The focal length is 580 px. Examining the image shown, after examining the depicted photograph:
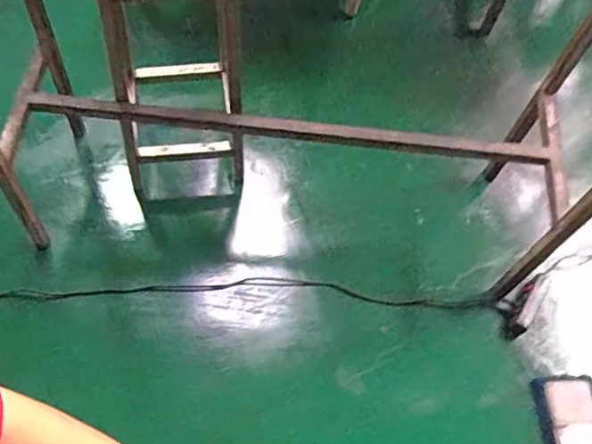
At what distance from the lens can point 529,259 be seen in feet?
4.344

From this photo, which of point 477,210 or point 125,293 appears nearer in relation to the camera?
point 125,293

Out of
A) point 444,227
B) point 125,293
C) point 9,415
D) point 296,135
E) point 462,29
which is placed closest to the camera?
point 9,415

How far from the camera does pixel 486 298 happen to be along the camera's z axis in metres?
1.506

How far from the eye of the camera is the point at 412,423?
134.7 centimetres

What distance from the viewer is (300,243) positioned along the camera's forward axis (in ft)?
5.374

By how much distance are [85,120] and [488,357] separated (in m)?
1.150

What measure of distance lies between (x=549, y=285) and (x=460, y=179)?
353 mm

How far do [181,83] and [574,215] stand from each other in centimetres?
103.9

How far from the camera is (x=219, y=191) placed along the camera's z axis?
161.2 centimetres

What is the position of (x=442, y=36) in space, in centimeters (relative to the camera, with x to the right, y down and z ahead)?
(45.7, -57.7, 198.2)

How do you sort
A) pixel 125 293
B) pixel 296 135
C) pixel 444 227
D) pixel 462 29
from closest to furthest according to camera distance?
1. pixel 296 135
2. pixel 125 293
3. pixel 444 227
4. pixel 462 29

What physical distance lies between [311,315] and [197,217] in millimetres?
458

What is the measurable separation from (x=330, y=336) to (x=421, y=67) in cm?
102.1

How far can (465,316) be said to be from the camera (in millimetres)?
1487

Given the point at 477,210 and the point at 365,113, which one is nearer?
the point at 477,210

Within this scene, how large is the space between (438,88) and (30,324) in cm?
139.8

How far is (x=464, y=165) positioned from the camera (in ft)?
5.341

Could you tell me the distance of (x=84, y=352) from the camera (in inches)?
53.38

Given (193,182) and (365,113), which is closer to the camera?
(193,182)

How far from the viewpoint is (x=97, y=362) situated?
135.7 cm

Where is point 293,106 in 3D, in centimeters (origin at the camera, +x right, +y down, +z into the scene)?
(-1.6, -39.0, 208.6)

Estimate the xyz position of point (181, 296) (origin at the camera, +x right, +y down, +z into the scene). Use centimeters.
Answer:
(-29.3, 19.2, 143.7)
